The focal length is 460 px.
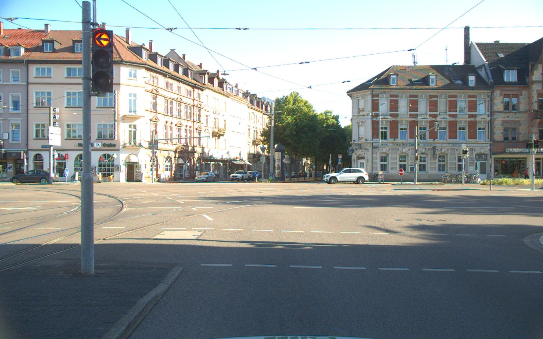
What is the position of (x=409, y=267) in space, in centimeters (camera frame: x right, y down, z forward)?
(209, 150, 715)

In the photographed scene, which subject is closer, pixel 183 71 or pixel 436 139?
pixel 436 139

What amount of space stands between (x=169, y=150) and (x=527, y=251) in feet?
198

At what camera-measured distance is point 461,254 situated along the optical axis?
8.30m

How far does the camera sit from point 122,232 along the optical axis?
33.2 feet

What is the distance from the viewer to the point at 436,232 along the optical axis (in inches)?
434

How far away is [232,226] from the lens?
36.5 ft

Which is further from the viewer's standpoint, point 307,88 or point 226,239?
point 307,88

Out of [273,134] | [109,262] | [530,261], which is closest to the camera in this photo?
[109,262]

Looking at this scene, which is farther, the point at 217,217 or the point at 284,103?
the point at 284,103

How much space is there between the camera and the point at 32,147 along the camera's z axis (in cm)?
5697

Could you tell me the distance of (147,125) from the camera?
59931mm

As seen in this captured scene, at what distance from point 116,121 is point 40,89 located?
10334 millimetres

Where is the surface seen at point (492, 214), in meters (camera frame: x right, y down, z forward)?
(7.11, 1.51, 14.99)

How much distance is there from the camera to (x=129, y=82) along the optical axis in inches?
2268

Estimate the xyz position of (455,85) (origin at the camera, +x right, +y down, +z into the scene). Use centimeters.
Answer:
(2291, -990, 5825)

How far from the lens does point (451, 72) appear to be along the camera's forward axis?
6120 centimetres

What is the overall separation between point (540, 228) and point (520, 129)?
172 ft

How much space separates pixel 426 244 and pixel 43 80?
58.7 meters

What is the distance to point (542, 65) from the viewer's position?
189 ft

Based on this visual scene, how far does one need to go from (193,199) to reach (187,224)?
875cm

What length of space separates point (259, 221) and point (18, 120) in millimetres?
54954

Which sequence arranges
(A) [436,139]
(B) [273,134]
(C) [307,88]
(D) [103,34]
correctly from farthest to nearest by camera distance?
(B) [273,134], (A) [436,139], (C) [307,88], (D) [103,34]
